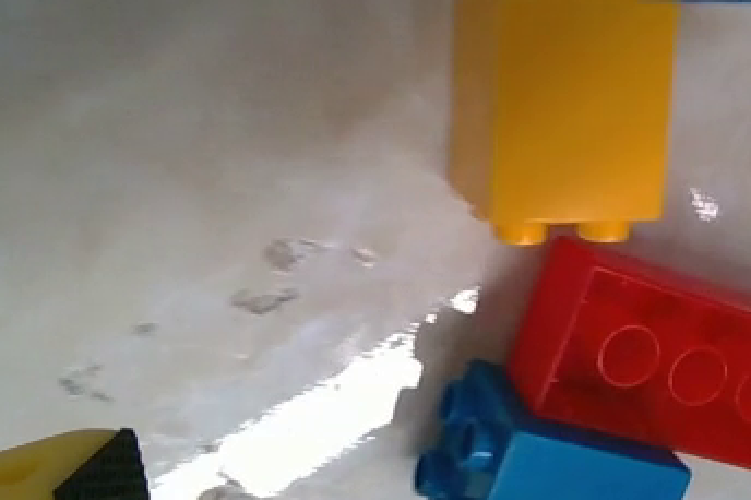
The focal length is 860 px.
**To close the sideways distance to the red brick at <682, 352>, should the arm shift left or right as seen by the wrist camera?**
right

**Should a planner that only sees the left half of the picture be able to grasp the yellow brick at <559, 108>?**
no

